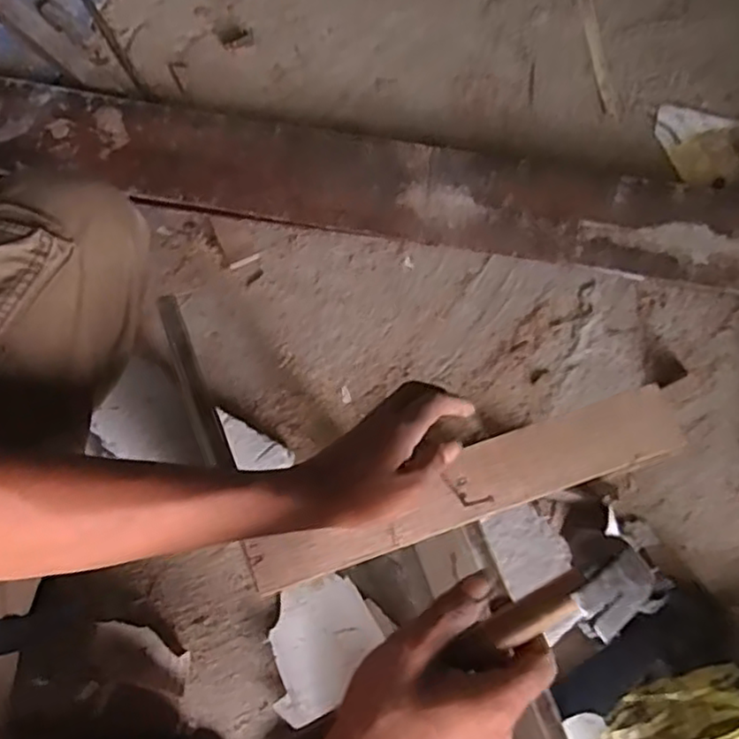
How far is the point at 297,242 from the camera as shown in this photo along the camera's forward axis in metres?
0.801

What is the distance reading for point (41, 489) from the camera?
33.2 centimetres

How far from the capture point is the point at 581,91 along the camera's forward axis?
923 millimetres

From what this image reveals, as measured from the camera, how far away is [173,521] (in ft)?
1.249

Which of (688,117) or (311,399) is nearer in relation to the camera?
(311,399)

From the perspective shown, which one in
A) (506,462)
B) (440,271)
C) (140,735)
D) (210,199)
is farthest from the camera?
(440,271)

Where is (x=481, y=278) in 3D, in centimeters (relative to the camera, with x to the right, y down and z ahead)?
(12.2, -10.1, 82.6)

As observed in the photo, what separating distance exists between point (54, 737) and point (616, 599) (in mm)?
575

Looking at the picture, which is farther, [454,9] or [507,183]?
[454,9]

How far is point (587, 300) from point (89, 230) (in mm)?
571

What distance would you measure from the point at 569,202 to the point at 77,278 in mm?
567

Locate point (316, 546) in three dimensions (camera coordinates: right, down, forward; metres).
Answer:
(-0.040, 0.129, 0.483)

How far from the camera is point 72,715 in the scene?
0.620 meters

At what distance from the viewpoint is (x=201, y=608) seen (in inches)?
26.30

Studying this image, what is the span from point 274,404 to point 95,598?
27.7cm

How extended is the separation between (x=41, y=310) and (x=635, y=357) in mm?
645

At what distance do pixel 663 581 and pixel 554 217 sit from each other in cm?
39.9

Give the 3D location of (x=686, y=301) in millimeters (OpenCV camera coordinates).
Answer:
(351, -72, 853)

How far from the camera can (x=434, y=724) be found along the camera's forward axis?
33.1cm

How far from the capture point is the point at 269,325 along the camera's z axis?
2.515 feet

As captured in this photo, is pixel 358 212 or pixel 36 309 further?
pixel 358 212

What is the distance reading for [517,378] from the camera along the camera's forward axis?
2.615 ft

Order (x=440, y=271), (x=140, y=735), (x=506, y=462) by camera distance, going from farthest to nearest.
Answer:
(x=440, y=271) → (x=140, y=735) → (x=506, y=462)
